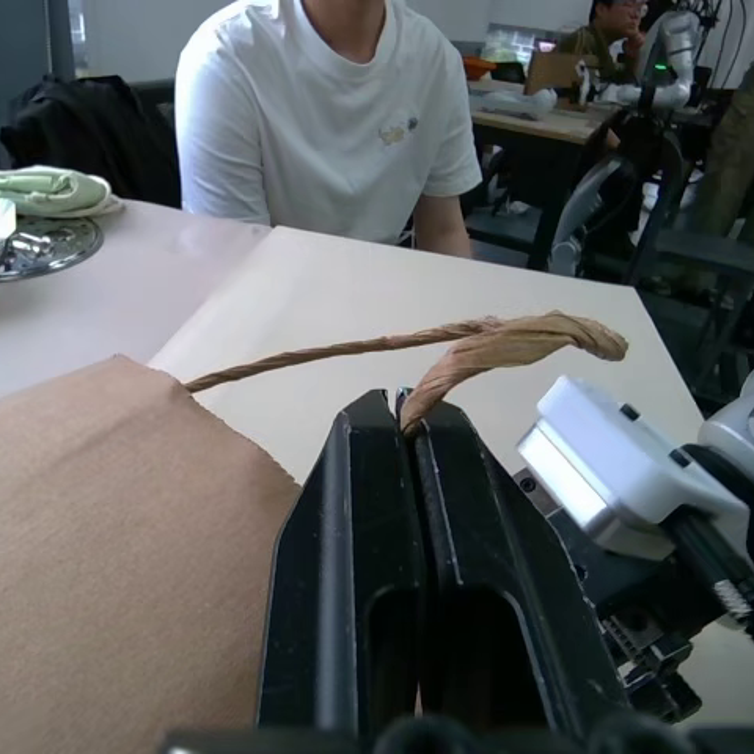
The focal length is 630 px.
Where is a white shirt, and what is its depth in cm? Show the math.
Location: (300, 137)
Opposite edges: (176, 121), (470, 121)
Span in pixels = 470 - 176 = 294 px
Physical span: about 40.9 cm
Depth = focal length * physical span / span in pixels = 630 * 40.9 / 294 = 87.6 cm
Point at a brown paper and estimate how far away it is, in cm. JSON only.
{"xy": [55, 553], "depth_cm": 10.5}
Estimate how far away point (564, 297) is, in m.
0.66
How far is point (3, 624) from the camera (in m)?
0.09
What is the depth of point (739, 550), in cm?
15.1
